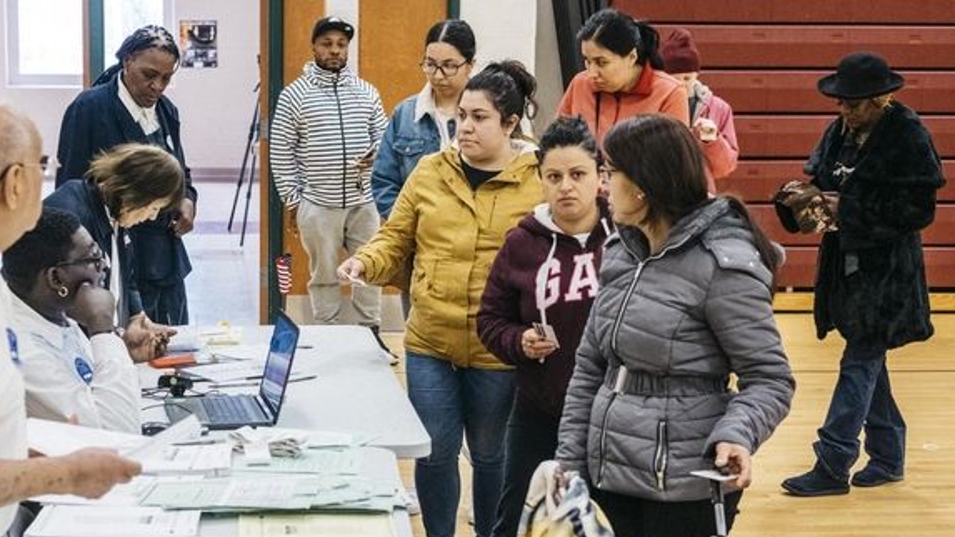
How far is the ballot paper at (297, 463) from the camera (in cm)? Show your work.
Edge pixels: (233, 463), (362, 459)
Actual size: about 27.6 cm
Apparent size = sqrt((362 - 233)^2 + (463 - 459)^2) = 129 px
Focal length: about 1590 px
Distance from the camera = focal length * actual size / apparent size = 1590 * 27.6 / 129 = 340.2 cm
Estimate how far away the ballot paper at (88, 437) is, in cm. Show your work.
Edge pixels: (26, 425), (142, 443)
Actual size: about 23.0 cm
Apparent size = sqrt((142 - 26)^2 + (443 - 425)^2) = 117 px
Distance from the camera = focal length * actual size / apparent size = 1590 * 23.0 / 117 = 312.6 cm
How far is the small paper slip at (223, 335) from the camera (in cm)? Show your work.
Edge pixels: (200, 333), (241, 333)
Actual size: about 12.7 cm
Apparent size = 241 - 200 = 41 px
Distance from the camera = focal length * actual size / apparent size = 1590 * 12.7 / 41 = 492.5 cm
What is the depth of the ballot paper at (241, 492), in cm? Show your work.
Edge pixels: (143, 492), (318, 492)
Actual size: about 34.6 cm
Apparent size = 318 - 143 = 175 px
Distance from the camera = focal length * actual size / apparent size = 1590 * 34.6 / 175 = 314.4 cm
